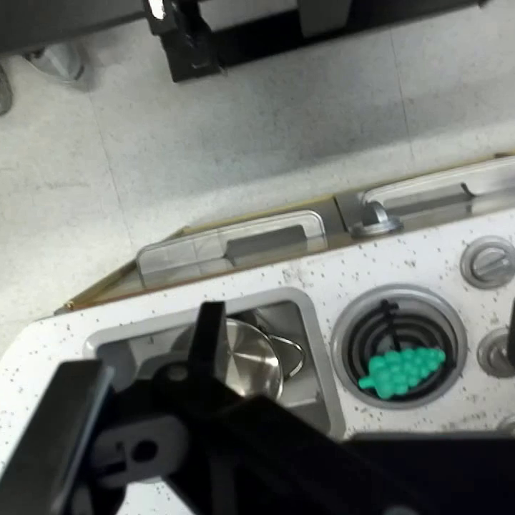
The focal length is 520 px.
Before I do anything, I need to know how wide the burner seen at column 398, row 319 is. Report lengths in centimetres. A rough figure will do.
Somewhere near 13 centimetres.
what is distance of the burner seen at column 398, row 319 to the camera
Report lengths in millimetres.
Approximately 524 millimetres.
